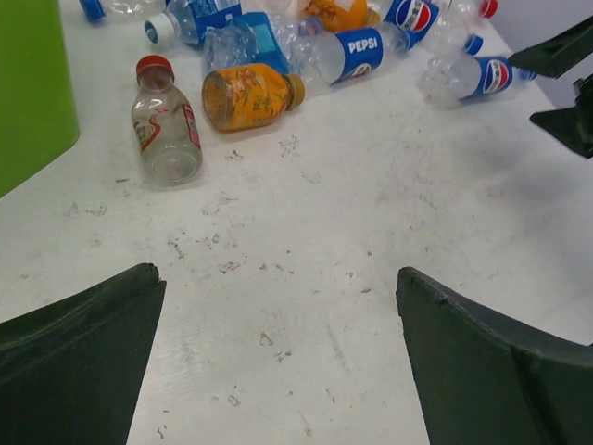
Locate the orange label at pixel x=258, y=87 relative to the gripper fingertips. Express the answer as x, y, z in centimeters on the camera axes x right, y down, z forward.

(-2.9, -17.0, 28.8)

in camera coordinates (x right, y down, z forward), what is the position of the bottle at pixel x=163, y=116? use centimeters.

(-12.4, -10.9, 39.1)

